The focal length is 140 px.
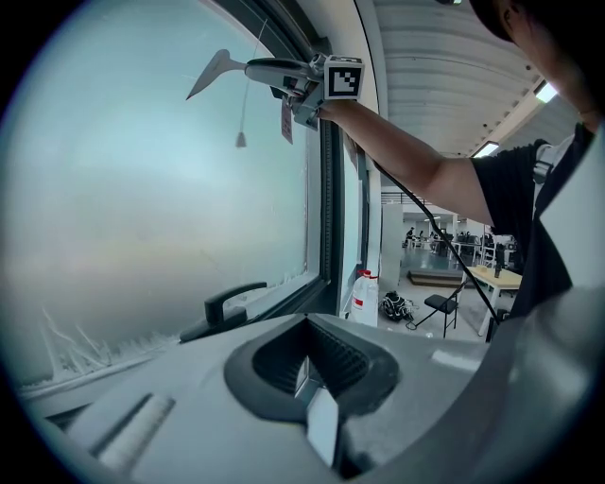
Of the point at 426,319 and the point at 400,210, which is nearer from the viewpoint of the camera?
the point at 426,319

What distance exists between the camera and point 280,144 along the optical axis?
35.3cm

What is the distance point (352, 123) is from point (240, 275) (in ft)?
1.224

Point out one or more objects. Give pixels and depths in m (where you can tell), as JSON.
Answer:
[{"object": "white bottle", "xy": [364, 292], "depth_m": 1.305}, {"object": "squeegee", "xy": [213, 70]}]

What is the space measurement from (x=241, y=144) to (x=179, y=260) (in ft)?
0.805

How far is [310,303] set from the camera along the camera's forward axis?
413mm

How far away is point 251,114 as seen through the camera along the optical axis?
0.250 meters

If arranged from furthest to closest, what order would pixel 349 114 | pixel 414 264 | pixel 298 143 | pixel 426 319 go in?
pixel 414 264, pixel 426 319, pixel 298 143, pixel 349 114

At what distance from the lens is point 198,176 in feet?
0.594

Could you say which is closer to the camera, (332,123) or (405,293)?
(332,123)

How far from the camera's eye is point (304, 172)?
489 millimetres

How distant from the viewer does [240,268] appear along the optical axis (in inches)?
10.51

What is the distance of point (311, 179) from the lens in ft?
1.642

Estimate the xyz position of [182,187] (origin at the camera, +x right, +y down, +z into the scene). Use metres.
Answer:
(-0.177, -0.080, 0.163)

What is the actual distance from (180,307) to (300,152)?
530 mm

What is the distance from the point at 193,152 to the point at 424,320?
2.666 meters

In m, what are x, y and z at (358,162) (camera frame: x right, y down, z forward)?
(0.843, -1.248, 1.960)

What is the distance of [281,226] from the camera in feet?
1.263
